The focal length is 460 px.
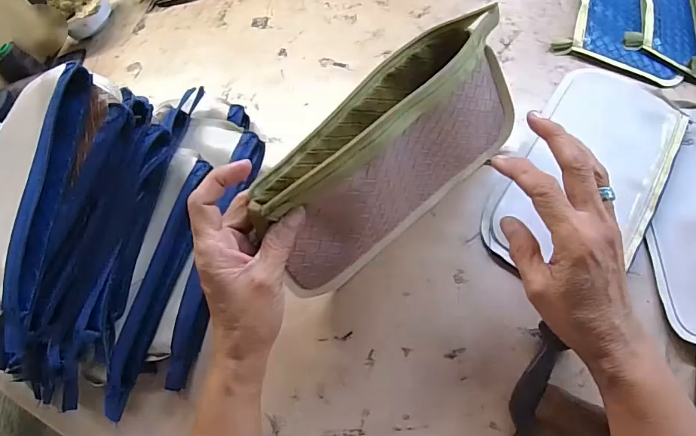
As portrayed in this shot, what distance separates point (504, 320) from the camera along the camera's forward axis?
322mm

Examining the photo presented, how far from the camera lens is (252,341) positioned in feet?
0.884

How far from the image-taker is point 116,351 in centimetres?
32.2

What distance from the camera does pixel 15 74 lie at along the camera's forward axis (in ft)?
1.774

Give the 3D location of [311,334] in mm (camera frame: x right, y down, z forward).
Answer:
(-29, 89, 348)

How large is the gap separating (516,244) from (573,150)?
6.4 cm

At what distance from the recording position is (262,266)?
0.267 meters

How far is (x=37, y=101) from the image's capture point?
12.70 inches

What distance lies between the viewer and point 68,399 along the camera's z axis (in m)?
0.320

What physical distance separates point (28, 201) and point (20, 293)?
0.065m

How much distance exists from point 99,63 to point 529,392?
2.216 feet

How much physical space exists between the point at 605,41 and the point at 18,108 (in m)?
0.552

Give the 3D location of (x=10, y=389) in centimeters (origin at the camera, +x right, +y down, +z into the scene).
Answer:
(-39.0, 17.9, 39.9)

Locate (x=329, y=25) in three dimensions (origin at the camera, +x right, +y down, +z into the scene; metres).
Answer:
(-0.021, -0.220, 0.495)

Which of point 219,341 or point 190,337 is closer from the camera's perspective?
point 219,341

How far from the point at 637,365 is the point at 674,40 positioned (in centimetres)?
36.5

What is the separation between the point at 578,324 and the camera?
0.741 feet

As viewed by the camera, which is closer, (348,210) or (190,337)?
(348,210)

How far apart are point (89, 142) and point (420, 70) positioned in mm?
252

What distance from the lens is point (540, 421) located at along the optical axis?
0.272m
